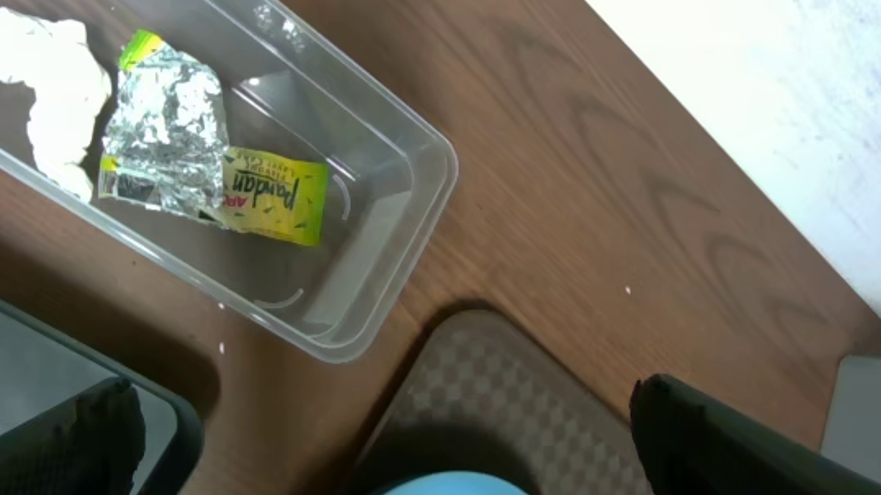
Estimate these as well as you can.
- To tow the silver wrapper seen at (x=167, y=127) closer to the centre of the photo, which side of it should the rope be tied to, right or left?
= right
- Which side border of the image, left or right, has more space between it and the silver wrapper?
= right
